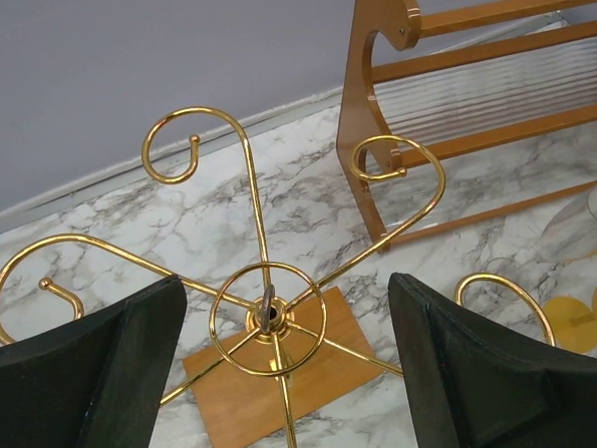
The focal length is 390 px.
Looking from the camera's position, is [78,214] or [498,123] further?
[498,123]

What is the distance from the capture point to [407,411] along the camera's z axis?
1.508ft

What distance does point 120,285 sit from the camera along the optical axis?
0.529 meters

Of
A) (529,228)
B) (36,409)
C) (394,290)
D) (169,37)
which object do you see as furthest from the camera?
(529,228)

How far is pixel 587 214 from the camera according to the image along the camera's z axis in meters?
0.354

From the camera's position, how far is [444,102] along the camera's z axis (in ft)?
2.177

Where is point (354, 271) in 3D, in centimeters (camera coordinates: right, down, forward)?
(7.7, 6.5, 53.6)

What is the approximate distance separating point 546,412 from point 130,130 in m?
0.614

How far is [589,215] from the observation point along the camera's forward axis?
1.160 ft

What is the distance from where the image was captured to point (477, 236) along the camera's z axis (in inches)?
21.96

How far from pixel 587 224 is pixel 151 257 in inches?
20.16

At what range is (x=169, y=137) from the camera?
2.034ft

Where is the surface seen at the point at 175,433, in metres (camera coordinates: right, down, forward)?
(-0.144, 0.245, 0.452)

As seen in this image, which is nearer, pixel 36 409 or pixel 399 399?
pixel 36 409

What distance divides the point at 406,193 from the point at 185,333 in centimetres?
36.9

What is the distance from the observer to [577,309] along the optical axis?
506 millimetres

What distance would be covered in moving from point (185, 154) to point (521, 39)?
0.496 metres

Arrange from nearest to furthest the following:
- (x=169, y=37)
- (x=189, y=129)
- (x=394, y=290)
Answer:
(x=394, y=290), (x=169, y=37), (x=189, y=129)

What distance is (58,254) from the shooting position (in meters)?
0.550

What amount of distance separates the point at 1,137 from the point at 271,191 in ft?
1.144

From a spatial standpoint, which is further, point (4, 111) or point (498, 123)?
point (498, 123)

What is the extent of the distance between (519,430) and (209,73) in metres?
0.574

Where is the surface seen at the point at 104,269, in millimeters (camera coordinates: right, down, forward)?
(-265, 62, 539)
